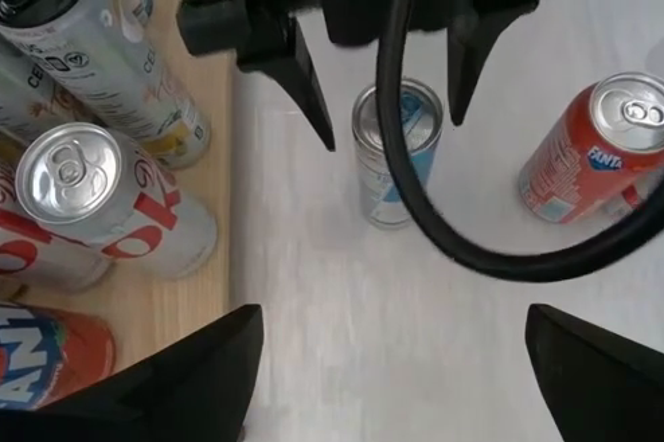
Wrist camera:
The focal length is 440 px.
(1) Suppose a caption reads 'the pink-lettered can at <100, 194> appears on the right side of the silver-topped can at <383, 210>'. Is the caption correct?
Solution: No
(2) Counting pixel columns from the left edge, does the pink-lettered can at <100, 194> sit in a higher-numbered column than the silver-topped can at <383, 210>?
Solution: No
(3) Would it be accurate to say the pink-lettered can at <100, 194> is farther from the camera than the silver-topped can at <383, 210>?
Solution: No
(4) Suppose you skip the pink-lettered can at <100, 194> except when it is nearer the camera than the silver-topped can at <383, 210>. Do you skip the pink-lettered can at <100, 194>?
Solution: No
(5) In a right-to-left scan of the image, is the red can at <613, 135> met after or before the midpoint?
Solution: Before
